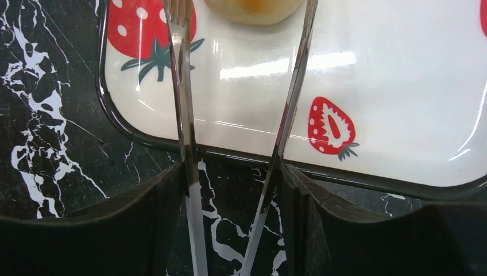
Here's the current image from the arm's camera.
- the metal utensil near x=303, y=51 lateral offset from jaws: Right: 4.8 cm.
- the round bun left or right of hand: Right.
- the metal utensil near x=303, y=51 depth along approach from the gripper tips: 6.3 cm.
